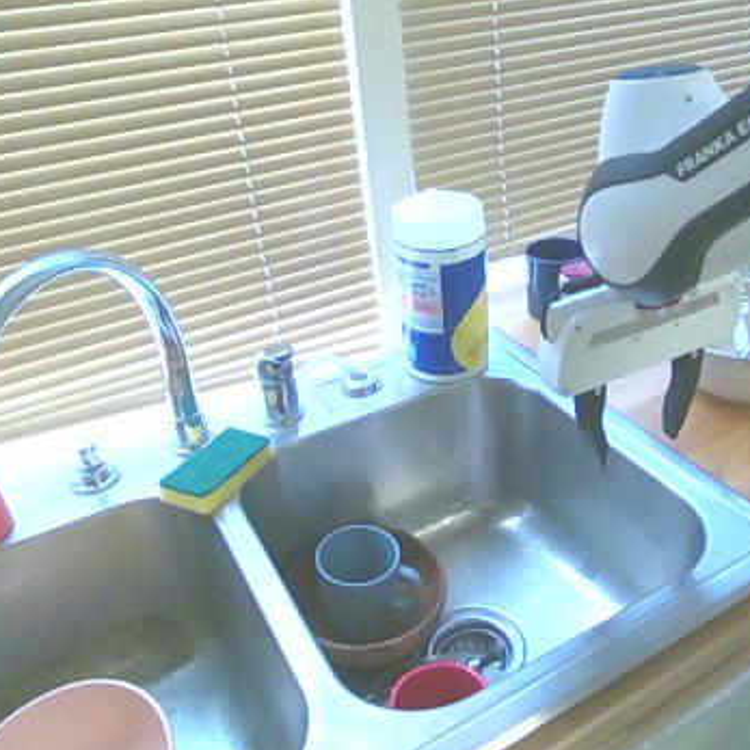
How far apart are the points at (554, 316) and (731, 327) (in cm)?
19.0
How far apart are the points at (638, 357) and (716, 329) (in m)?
0.087
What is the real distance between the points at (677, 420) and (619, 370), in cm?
11.5
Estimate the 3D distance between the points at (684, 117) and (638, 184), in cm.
11.6
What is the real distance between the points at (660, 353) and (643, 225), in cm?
24.0
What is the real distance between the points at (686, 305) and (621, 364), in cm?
7.8
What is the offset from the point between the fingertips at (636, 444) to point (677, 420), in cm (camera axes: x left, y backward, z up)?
-3.8, -0.2, 2.1
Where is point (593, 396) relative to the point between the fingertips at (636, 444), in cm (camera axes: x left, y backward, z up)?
4.9, 6.7, 5.5
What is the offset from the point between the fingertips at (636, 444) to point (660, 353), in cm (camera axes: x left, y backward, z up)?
-1.0, 5.6, 9.0
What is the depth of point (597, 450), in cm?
75.3
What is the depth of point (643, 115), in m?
0.623
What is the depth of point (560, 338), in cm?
67.5
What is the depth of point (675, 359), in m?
0.773
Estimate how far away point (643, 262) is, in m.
0.531
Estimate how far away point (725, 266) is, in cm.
55.5
